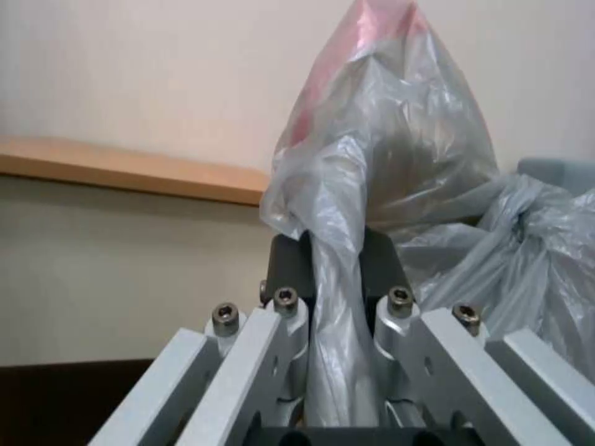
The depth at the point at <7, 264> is 27.8 cm.
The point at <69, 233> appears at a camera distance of 29.0 cm.
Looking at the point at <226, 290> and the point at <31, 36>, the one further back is the point at <31, 36>.
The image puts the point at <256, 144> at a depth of 68.0 cm.
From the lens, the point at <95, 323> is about 31.1 cm away.
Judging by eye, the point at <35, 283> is 28.8 cm from the camera.
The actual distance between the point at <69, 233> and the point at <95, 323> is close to 7.5 cm.
